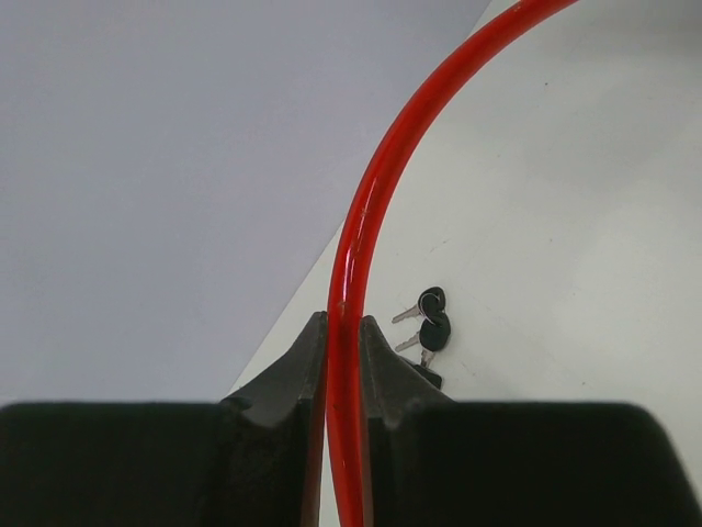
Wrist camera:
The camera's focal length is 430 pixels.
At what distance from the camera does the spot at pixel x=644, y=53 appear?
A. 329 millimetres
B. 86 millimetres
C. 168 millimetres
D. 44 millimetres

A.

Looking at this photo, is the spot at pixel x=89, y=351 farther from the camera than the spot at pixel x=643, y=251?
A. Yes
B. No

A.

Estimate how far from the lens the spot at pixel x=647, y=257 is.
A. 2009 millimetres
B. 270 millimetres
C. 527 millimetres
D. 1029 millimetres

B.

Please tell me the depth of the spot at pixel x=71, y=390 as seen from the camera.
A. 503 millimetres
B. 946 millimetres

A.

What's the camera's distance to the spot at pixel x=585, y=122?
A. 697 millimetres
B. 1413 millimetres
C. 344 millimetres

C.

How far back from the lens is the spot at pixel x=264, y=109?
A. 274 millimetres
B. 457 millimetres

B.

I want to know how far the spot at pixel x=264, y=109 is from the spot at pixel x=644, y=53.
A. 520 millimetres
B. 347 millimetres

B.

